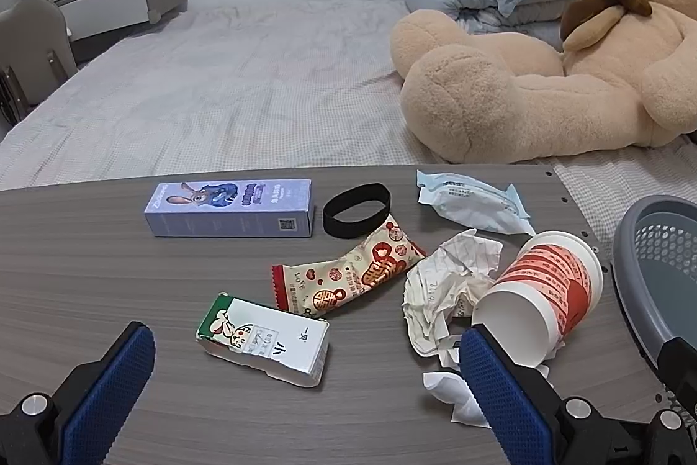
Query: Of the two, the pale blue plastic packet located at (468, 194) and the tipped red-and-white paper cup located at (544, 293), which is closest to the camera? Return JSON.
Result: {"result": "tipped red-and-white paper cup"}
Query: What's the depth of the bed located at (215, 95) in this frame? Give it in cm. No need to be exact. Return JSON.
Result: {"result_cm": 80}
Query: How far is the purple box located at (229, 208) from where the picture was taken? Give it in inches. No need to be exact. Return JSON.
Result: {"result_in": 13}
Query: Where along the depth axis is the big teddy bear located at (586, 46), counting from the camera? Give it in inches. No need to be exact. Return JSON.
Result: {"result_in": 24}
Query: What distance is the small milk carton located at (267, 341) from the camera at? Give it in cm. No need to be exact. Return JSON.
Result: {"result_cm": 23}
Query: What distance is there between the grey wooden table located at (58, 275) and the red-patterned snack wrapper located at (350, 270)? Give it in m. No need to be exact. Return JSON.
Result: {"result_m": 0.28}
